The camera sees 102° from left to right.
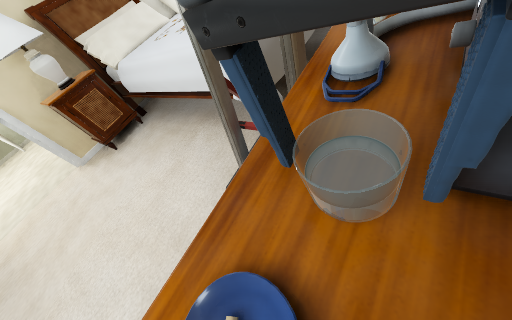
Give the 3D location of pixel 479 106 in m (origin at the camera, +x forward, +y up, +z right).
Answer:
(0.082, 0.021, 0.088)

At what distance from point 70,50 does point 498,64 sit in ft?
10.396

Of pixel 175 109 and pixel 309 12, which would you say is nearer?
pixel 309 12

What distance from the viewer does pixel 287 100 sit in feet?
1.050

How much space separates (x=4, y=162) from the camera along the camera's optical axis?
4.320 meters

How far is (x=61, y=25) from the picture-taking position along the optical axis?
213.2 cm

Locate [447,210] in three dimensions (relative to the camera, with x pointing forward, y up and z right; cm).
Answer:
(15.7, -3.8, 14.4)

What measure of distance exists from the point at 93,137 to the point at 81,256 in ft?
4.885

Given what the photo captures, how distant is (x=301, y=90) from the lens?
321 mm

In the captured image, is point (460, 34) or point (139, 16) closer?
point (460, 34)

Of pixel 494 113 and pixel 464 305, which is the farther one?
pixel 464 305

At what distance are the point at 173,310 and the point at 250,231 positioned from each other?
99mm

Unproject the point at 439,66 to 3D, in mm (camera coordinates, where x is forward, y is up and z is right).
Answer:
(243, 109, 214)

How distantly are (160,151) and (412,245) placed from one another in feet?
7.194

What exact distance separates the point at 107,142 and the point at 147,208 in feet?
4.251

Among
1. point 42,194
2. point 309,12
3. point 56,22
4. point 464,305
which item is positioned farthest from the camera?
point 42,194

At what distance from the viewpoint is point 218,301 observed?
0.178 m

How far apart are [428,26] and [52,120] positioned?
3229 millimetres

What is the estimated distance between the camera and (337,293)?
0.501 feet

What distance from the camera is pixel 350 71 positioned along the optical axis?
0.916 feet

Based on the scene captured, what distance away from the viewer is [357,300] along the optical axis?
0.479ft

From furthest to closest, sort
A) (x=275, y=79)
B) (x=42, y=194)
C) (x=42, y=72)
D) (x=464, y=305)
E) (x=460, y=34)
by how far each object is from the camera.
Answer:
(x=42, y=194), (x=42, y=72), (x=275, y=79), (x=460, y=34), (x=464, y=305)

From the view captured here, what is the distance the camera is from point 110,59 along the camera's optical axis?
6.980 ft
